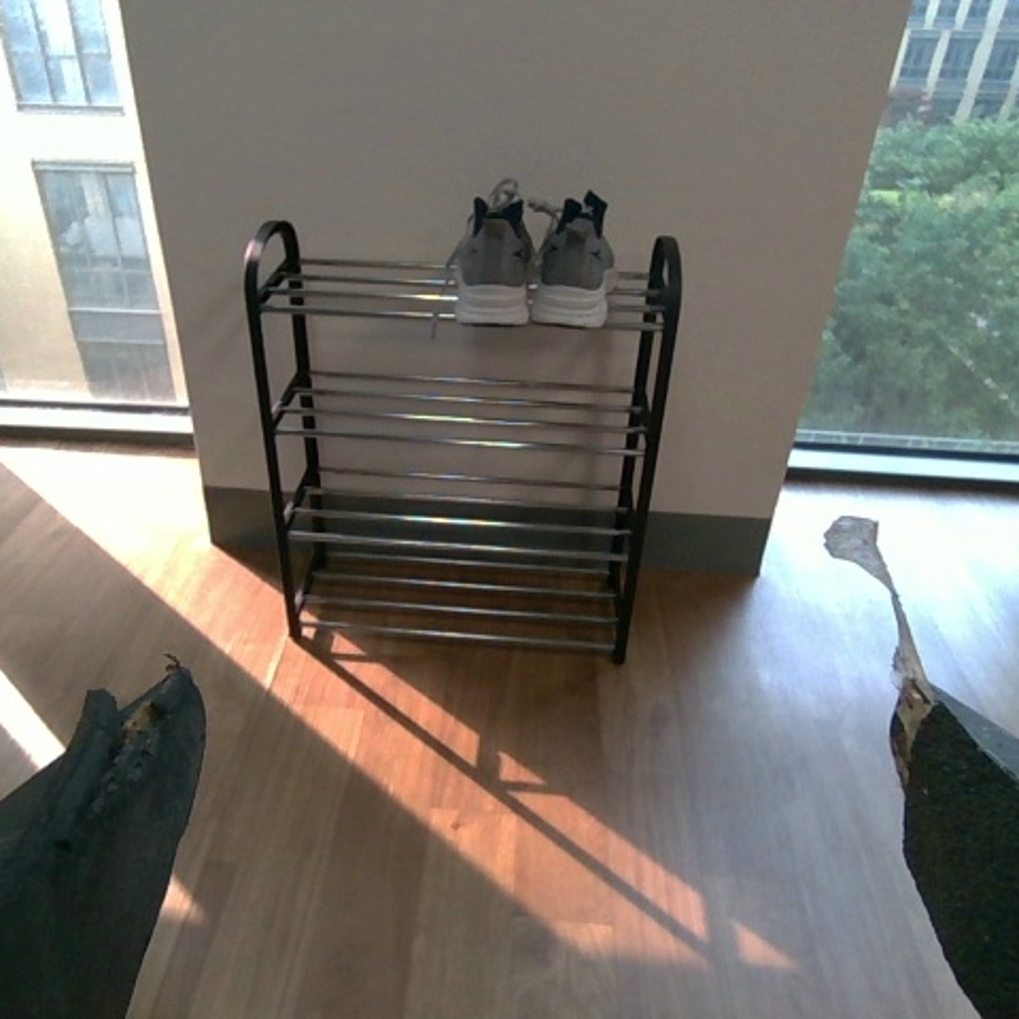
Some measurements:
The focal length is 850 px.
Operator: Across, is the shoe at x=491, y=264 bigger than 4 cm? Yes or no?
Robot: Yes
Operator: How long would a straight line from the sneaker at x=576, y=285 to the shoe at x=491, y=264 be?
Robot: Approximately 9.4 cm
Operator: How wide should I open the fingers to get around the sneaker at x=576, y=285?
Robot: Approximately 7.9 cm
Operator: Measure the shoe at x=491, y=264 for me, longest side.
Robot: Approximately 13.9 cm
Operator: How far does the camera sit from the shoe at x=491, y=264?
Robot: Approximately 90.5 cm
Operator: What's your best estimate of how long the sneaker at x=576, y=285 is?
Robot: Approximately 14.1 cm
